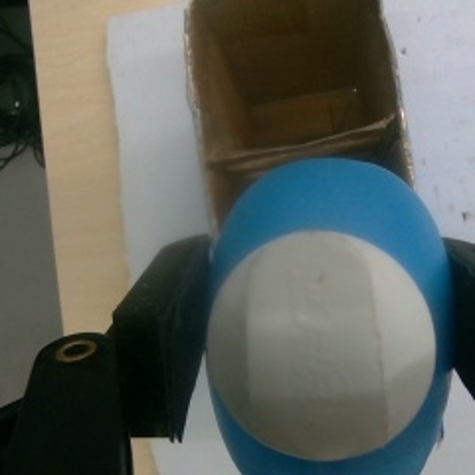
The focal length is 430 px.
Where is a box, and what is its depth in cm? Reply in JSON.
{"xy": [295, 99], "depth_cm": 37.8}
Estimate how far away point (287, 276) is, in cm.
7.1
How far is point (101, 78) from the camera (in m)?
0.42
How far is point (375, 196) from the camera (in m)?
0.09
